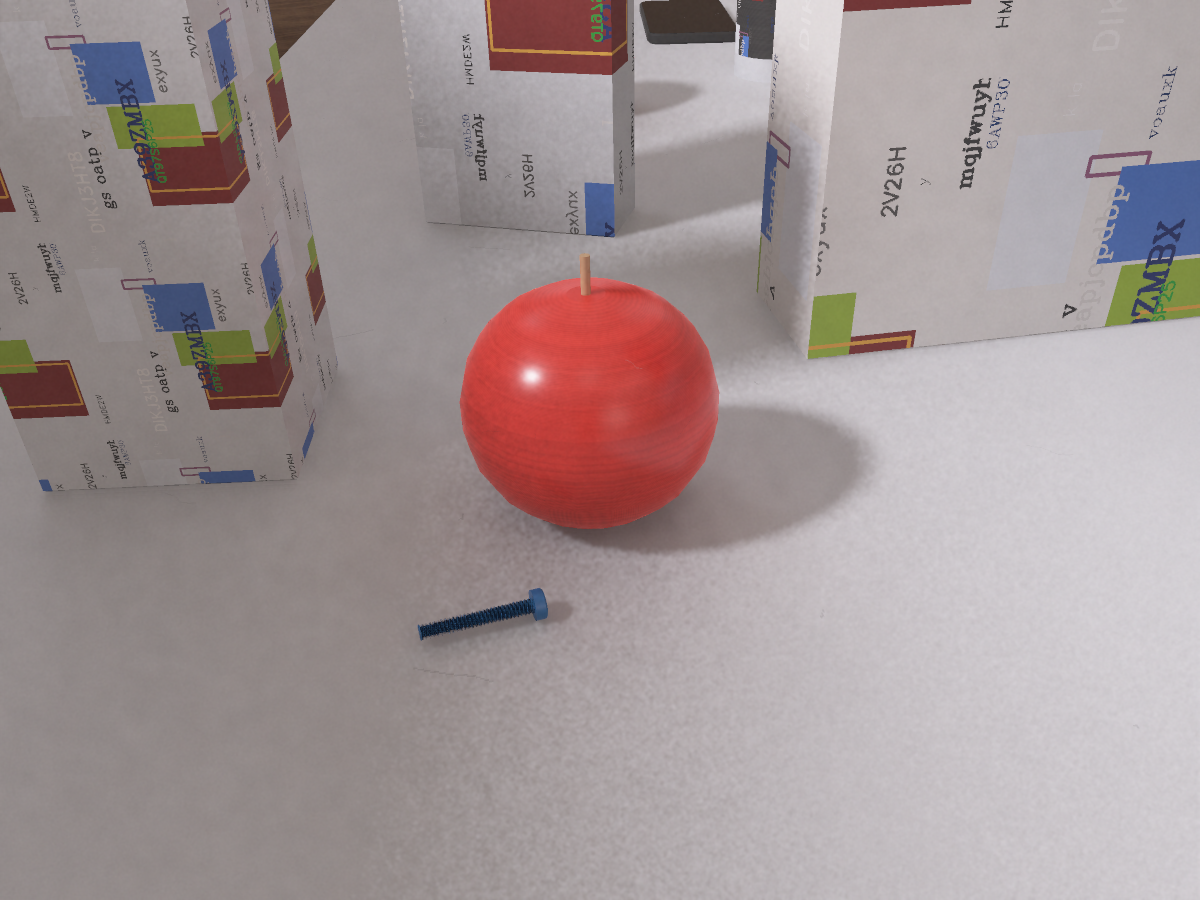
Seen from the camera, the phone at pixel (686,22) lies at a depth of 82cm.
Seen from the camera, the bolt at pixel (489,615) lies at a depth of 24cm.
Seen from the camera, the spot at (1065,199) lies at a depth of 33cm.
